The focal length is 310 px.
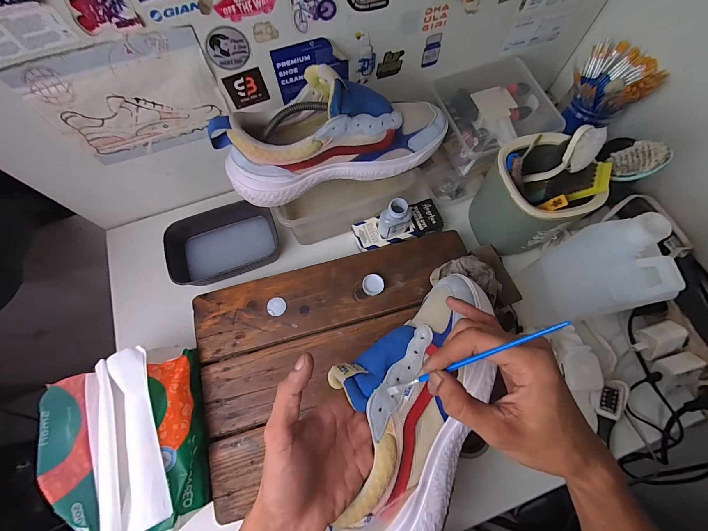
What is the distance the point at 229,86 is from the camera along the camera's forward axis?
15.53 inches

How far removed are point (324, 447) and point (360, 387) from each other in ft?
0.19

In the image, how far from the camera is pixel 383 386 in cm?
29.4

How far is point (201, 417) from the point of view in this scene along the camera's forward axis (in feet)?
1.29

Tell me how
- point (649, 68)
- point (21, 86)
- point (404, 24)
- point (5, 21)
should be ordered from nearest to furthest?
point (5, 21) < point (21, 86) < point (404, 24) < point (649, 68)

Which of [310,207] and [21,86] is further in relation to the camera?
[310,207]

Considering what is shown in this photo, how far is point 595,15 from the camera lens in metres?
0.51

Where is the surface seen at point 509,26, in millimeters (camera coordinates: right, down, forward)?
(234, -357, 459)

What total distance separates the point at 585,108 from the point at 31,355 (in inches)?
58.63

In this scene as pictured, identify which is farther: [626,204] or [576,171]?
[626,204]

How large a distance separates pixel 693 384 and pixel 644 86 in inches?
16.54

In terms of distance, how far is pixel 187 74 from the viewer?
1.190 feet

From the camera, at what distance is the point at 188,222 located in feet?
1.61

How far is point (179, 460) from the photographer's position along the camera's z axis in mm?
345

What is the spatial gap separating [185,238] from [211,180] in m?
0.12

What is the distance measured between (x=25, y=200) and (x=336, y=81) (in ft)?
1.74

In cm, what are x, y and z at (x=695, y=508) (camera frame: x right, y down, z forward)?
(77.9, 55.4, 69.9)

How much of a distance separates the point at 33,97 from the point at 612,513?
641 mm

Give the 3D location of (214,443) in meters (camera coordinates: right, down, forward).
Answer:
(-0.177, 0.226, 0.391)

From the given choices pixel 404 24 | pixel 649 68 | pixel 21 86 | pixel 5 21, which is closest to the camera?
pixel 5 21

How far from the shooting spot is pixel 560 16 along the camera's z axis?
48.1 cm

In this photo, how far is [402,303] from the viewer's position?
442 mm

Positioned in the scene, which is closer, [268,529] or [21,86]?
[268,529]
